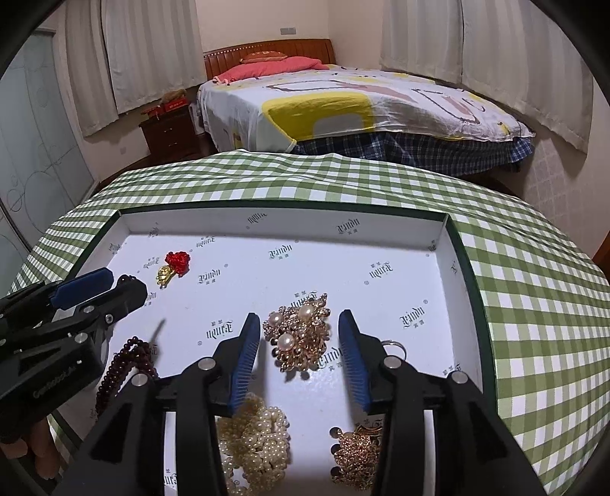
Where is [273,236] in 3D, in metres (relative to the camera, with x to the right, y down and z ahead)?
(-0.020, -0.021, 0.193)

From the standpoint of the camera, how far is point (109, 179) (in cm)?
175.2

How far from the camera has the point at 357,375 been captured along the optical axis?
0.264 ft

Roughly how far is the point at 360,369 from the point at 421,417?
32mm

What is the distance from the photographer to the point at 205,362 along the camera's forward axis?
7.7 centimetres

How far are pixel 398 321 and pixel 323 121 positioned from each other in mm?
371

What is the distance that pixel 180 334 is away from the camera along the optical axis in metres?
0.141

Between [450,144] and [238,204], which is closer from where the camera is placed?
[238,204]

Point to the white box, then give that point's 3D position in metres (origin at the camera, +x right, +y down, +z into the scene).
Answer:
(439, 244), at (0.111, -0.013, 0.158)

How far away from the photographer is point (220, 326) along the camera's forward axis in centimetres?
14.3

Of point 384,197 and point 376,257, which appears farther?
point 384,197

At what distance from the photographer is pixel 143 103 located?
1.413 metres

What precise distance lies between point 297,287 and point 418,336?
0.087 m

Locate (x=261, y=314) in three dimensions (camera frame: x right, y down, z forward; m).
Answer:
(-0.023, 0.034, 0.147)

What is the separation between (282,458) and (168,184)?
0.344 meters

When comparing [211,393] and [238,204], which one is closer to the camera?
[211,393]

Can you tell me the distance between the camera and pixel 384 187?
0.891ft

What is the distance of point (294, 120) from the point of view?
348mm
